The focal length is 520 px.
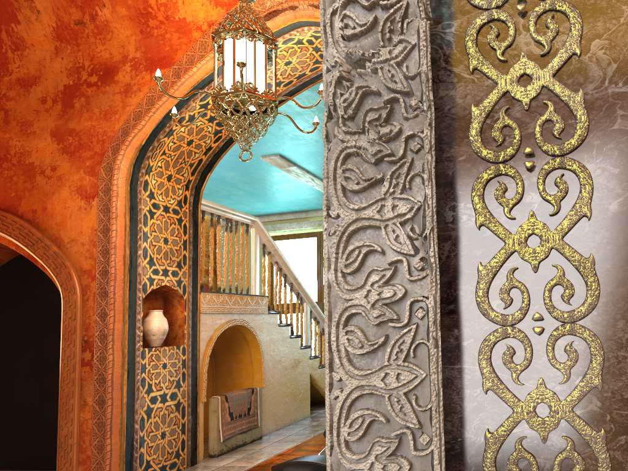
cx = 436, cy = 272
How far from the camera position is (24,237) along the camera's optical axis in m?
5.31

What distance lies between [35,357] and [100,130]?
2.91 m

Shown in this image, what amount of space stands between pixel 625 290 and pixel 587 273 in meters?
0.08

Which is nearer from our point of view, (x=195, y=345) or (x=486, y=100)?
(x=486, y=100)

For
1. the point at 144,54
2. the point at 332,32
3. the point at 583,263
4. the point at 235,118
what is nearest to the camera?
the point at 583,263

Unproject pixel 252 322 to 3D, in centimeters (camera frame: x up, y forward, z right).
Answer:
(-68, 722, -258)

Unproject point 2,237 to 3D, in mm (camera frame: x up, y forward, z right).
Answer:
(366, 5417, -4547)

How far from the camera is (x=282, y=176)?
10164 millimetres

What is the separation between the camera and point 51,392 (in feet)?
20.0

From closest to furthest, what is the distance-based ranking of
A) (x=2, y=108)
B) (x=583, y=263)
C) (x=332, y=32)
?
(x=583, y=263), (x=332, y=32), (x=2, y=108)

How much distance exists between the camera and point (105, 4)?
16.8 feet

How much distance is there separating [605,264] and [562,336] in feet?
0.55

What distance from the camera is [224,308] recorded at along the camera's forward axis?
21.6 feet

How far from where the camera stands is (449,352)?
1.10m

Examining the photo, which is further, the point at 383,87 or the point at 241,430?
the point at 241,430

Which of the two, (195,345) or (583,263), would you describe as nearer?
(583,263)

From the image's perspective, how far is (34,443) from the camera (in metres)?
6.08

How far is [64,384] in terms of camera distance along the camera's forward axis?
5060 millimetres

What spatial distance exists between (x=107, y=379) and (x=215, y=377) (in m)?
2.69

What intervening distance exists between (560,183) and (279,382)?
7.49 m

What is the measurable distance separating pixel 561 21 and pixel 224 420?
6.41 meters

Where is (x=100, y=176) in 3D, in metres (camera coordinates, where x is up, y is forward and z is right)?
(0.96, 5.20, -3.40)

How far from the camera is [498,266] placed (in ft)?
3.57
